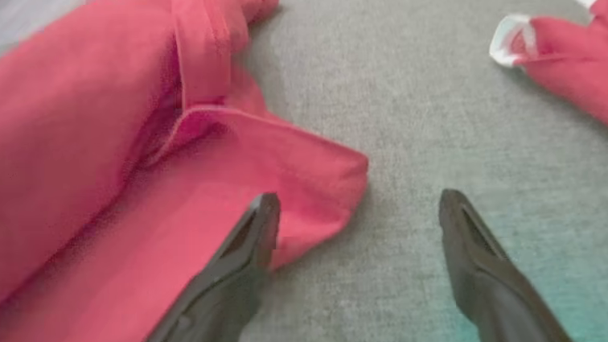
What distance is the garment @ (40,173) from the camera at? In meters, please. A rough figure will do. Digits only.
0.11
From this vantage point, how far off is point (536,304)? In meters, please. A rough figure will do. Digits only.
0.07
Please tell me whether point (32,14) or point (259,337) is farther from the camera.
point (32,14)
